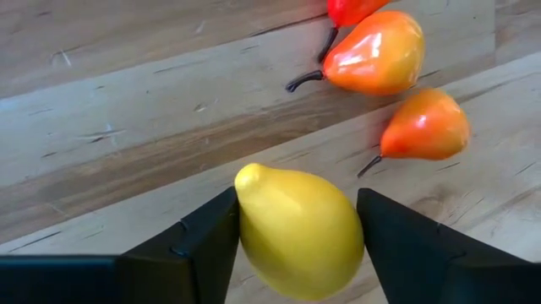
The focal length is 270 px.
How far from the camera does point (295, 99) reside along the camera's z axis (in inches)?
4.55

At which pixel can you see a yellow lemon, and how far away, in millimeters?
[297,230], 83 millimeters

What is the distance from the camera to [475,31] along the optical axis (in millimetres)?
141

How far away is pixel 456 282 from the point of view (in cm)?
5.4

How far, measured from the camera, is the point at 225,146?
110mm

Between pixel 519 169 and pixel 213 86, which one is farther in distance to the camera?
pixel 519 169

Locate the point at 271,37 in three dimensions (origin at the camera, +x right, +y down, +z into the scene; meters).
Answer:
(0.000, -0.046, 0.107)

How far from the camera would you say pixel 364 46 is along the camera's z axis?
0.323 feet

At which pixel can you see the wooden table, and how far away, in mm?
(127, 110), 96 mm

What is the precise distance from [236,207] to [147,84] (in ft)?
0.175

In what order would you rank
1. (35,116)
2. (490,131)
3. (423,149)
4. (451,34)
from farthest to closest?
(490,131) > (451,34) > (423,149) > (35,116)

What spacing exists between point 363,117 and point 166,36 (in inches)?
3.55

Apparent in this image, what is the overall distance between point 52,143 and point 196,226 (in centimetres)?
6.2

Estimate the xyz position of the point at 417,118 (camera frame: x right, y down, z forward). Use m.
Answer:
(0.059, -0.014, 0.111)

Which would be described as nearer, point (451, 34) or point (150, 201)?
point (150, 201)

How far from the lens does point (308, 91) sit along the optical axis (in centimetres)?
11.7

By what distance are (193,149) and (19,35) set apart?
6.2 centimetres

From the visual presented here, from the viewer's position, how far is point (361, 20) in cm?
10.4

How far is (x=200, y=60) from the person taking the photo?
100 mm
